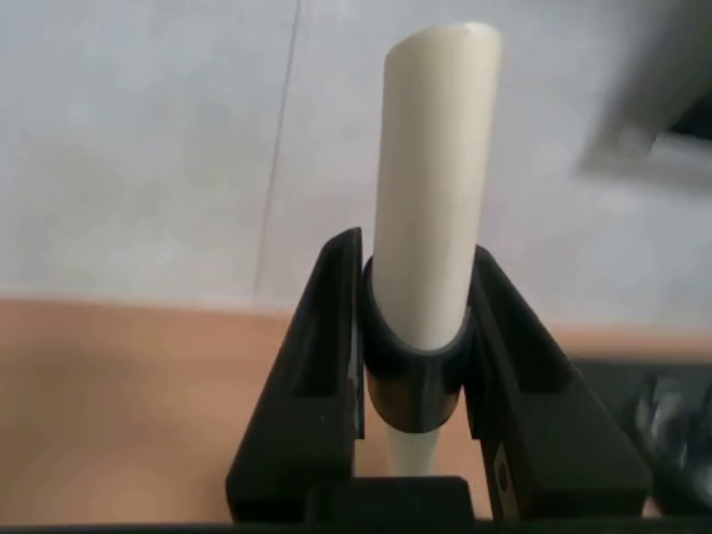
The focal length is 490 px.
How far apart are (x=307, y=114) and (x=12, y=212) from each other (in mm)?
370

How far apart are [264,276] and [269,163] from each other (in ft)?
0.586

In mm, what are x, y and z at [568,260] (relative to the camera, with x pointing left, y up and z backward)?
(-366, 12, -823)

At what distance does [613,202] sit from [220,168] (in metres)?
0.600

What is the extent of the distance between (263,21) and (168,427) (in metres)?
0.456

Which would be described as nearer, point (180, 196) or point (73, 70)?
point (73, 70)

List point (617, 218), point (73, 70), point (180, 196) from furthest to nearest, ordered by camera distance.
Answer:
point (617, 218) → point (180, 196) → point (73, 70)

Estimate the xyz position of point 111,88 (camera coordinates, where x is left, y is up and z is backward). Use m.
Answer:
(0.259, 0.190, -0.523)

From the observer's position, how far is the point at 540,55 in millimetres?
591

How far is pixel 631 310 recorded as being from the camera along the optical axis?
931 millimetres

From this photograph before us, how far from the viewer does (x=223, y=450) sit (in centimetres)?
54.9

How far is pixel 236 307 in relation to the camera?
74.1cm

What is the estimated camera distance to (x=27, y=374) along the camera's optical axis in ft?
1.835

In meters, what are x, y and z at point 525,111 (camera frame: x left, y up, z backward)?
(-0.224, 0.204, -0.633)

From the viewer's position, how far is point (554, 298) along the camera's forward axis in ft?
2.877

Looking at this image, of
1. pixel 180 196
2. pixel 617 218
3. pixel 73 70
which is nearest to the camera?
pixel 73 70

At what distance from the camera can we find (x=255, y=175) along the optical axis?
615 millimetres

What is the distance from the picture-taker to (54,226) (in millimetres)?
606

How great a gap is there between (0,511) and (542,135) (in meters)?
0.735

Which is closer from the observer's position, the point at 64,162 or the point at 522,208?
the point at 64,162

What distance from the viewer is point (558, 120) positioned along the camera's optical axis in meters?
0.651

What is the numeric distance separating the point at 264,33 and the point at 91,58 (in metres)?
0.178

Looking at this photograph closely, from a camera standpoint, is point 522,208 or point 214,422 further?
point 522,208
